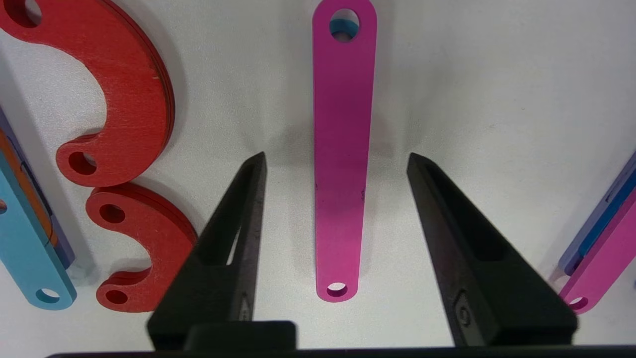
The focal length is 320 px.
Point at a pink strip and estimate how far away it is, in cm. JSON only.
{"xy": [343, 58], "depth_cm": 10.3}
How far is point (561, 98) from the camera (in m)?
0.12
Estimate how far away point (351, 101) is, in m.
0.11
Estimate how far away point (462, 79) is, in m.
0.12
